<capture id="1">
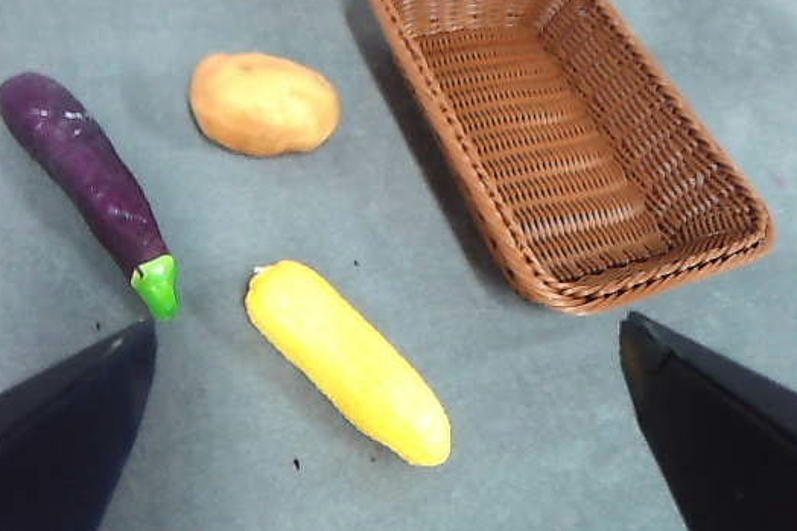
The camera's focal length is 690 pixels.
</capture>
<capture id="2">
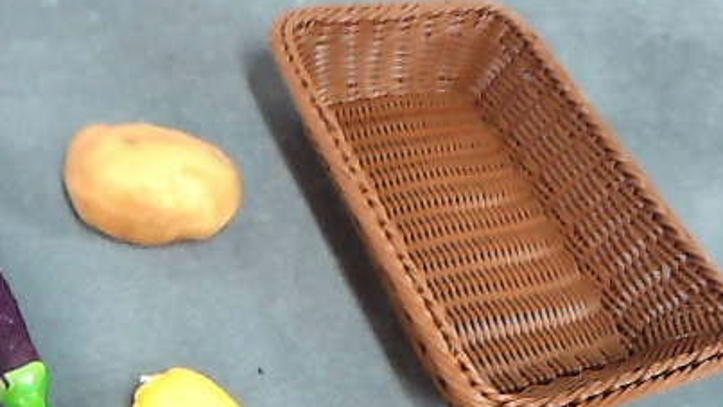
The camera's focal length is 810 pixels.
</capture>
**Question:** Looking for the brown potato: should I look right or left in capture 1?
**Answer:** Left

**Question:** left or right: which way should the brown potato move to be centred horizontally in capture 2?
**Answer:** Right

